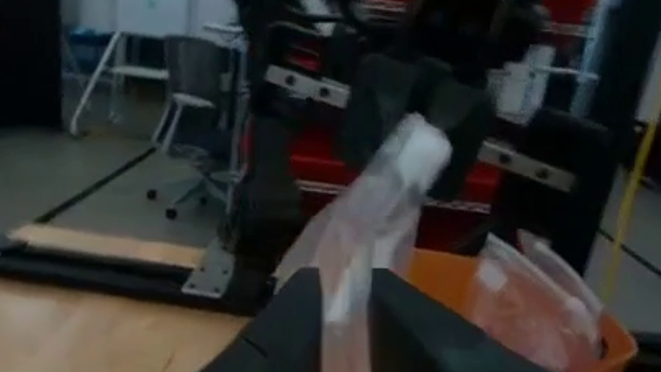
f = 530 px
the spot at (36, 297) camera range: 2.0 feet
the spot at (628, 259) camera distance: 11.4 feet
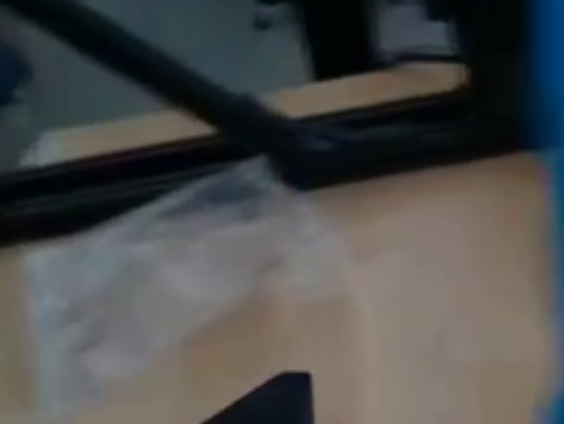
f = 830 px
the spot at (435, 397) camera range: 1.1 feet
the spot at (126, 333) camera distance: 1.4 feet
